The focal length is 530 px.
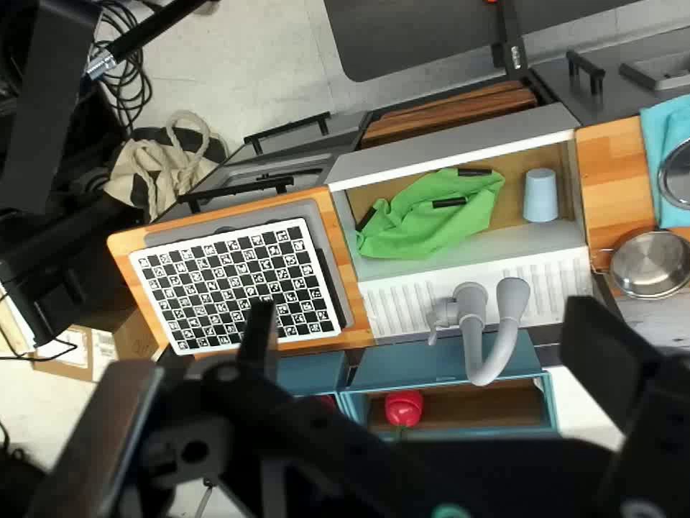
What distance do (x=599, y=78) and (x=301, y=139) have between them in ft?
2.197

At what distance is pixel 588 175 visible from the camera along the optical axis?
2.269ft

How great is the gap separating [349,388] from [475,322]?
21.1 centimetres

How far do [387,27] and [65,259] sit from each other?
1.020 m

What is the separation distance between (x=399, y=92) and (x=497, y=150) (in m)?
0.663

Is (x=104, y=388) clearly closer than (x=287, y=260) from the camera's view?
Yes

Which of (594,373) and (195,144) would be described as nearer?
(594,373)

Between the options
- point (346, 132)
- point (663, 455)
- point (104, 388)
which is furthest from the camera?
point (346, 132)

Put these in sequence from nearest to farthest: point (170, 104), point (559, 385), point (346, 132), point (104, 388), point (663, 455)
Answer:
point (663, 455) < point (104, 388) < point (559, 385) < point (346, 132) < point (170, 104)

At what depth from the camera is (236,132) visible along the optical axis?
149.2 cm

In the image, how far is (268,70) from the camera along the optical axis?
4.576 feet

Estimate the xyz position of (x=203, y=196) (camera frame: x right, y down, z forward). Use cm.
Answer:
(-26.7, -11.7, 99.0)

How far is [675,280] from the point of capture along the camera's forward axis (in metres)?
0.700

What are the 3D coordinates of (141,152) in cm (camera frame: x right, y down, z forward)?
(-56.6, -29.8, 146.1)

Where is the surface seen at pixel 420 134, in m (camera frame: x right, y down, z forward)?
(0.139, -0.229, 0.972)

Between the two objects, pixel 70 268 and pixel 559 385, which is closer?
pixel 559 385

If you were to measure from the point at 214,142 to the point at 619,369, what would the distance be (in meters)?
1.501

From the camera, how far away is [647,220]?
699 mm

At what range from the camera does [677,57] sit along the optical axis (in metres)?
0.831

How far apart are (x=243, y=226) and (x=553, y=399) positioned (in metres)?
0.519

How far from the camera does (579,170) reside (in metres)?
0.691

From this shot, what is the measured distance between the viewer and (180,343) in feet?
3.078

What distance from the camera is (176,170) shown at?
4.851 feet
